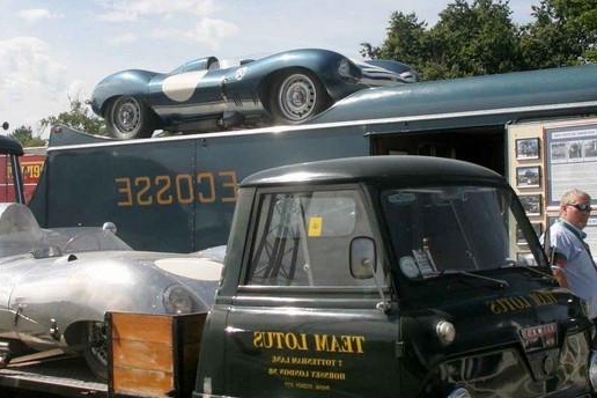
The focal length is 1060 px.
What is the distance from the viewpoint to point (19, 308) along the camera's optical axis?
7071 mm

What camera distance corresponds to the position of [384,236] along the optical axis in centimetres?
536

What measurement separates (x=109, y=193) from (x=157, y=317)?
812 centimetres

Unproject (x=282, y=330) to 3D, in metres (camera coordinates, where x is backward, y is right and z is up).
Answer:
(-5.49, -0.08, -0.67)

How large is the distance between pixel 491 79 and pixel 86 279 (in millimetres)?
5256

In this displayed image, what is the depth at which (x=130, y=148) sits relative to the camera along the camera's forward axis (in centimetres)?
1358

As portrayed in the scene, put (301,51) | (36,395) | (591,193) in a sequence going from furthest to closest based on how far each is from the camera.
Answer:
(301,51)
(591,193)
(36,395)

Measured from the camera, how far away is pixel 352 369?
5.21 m

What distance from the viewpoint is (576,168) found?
31.7ft

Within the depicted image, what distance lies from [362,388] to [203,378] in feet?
3.35

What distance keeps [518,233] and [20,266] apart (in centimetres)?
341

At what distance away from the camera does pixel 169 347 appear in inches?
233

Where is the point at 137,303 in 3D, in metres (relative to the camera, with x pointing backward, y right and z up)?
(-6.42, -0.97, -0.63)

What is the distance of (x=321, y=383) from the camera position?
5.32 meters

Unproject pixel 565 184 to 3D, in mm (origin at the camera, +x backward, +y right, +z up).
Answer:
(-9725, 2409, 134)

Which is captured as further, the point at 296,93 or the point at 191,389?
the point at 296,93

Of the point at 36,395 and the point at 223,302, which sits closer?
the point at 223,302

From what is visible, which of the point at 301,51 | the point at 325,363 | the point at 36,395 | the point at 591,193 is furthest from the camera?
the point at 301,51

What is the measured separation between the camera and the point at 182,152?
1295 centimetres

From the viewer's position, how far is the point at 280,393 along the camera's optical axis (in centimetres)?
546

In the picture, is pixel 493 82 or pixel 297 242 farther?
pixel 493 82

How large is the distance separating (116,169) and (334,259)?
28.6ft

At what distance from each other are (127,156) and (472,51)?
122ft
